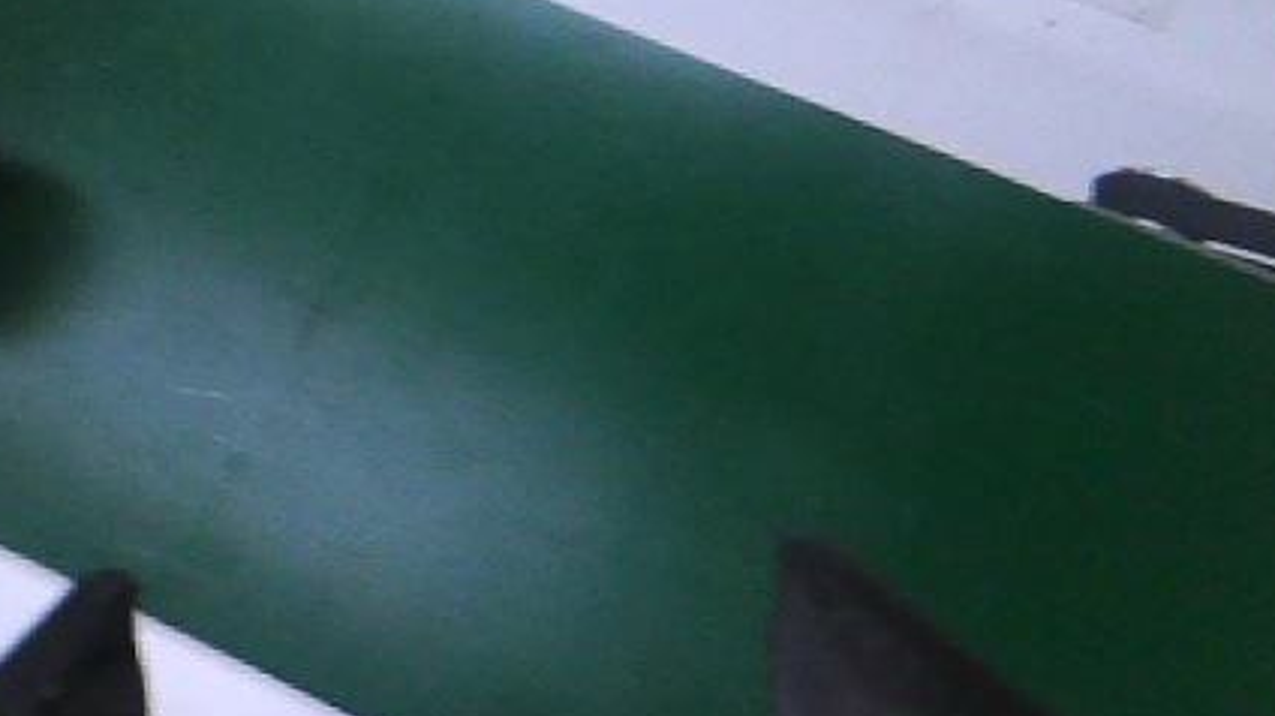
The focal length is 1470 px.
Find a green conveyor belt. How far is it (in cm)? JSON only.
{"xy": [404, 311], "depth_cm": 29.3}
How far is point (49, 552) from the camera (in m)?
0.28
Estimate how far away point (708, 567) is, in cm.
27.7
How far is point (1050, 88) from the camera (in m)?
0.38
